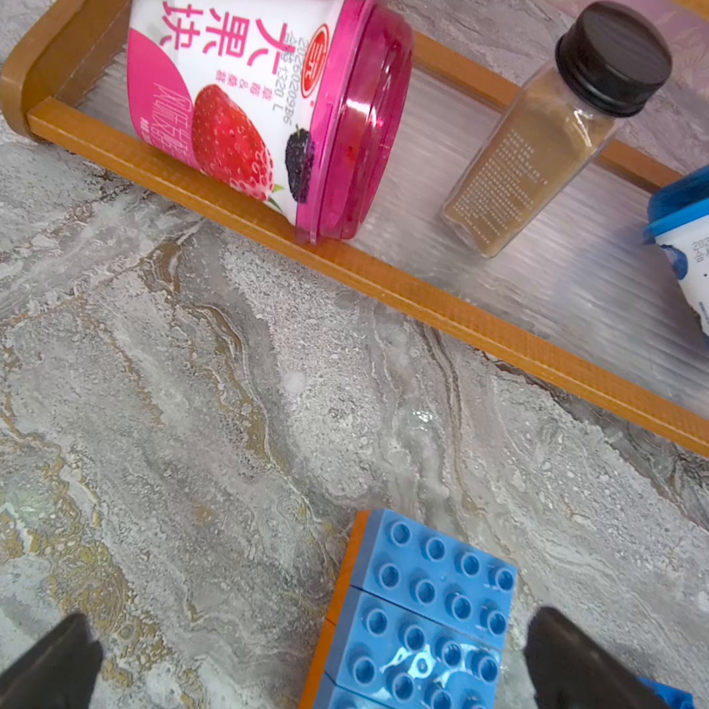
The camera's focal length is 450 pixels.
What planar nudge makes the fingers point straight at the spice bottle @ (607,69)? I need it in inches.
4.4 in to the right, then 4.3 in up
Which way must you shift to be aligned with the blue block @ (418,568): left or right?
right
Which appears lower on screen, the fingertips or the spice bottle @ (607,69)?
the fingertips
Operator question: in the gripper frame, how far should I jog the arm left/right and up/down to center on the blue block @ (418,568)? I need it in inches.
1.7 in to the right, then 2.3 in down
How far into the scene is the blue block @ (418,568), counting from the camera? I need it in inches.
about 7.2 in
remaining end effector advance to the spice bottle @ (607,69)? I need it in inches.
about 5.4 in
